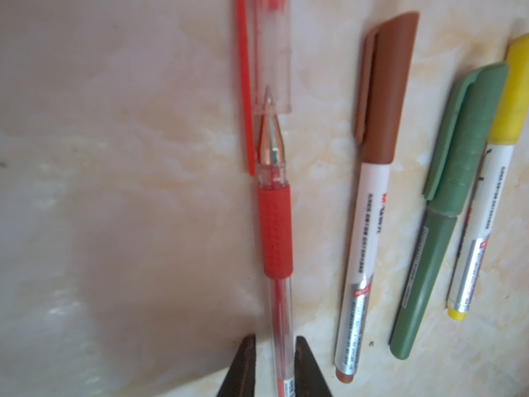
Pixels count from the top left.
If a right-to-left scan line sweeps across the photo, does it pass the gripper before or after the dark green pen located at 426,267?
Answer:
after
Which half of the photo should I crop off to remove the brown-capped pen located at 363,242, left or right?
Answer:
right
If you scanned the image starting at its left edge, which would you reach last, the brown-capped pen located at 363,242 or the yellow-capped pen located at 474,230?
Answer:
the yellow-capped pen
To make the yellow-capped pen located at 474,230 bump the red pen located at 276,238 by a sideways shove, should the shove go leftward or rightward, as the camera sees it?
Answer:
leftward
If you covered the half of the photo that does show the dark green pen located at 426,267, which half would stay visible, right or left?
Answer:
left
